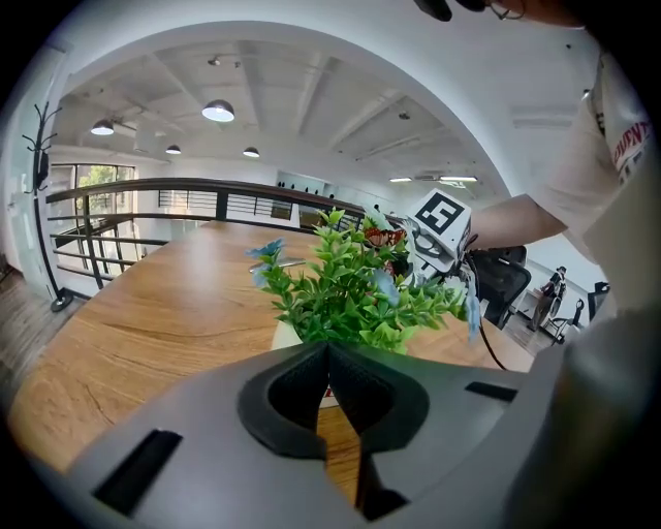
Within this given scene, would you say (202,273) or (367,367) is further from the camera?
(202,273)

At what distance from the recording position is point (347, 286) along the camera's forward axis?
4.61 inches

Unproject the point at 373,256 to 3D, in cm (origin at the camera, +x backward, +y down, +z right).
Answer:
(-11.8, -0.7, 3.6)

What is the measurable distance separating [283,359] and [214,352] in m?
0.138

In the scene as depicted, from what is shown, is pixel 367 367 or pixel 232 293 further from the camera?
pixel 232 293

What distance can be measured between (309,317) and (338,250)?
0.182ft

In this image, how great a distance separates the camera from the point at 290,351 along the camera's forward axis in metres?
0.084

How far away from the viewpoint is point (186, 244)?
371 millimetres

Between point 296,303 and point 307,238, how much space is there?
68.0 cm

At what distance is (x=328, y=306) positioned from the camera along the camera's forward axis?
116mm

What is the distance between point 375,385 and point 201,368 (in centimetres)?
17.6

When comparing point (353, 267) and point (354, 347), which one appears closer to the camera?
point (354, 347)

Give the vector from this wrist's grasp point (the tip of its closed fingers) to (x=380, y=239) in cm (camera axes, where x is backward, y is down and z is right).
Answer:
(-0.9, -7.4, 3.4)

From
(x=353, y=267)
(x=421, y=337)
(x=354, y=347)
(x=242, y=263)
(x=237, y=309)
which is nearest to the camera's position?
(x=354, y=347)

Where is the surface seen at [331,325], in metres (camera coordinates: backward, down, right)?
(-0.113, 0.046, 0.003)

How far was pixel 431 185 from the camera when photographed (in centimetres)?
418.7

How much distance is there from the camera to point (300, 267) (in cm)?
42.3

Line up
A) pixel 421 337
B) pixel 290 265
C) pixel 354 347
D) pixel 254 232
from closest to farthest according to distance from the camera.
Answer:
1. pixel 354 347
2. pixel 421 337
3. pixel 290 265
4. pixel 254 232

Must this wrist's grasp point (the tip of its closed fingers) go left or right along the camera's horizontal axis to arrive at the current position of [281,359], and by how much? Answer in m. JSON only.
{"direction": "left", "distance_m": 0.032}

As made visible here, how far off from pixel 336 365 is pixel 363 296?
0.054 metres

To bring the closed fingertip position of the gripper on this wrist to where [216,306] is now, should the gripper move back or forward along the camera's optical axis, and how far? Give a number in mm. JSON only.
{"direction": "forward", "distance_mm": 100}

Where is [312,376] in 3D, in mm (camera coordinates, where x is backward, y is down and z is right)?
(-82, 67, -9)

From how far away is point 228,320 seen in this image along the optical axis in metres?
0.194

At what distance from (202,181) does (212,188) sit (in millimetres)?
70

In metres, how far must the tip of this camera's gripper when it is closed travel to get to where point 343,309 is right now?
0.021

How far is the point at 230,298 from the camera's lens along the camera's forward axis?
23.8 centimetres

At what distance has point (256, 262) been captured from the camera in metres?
0.381
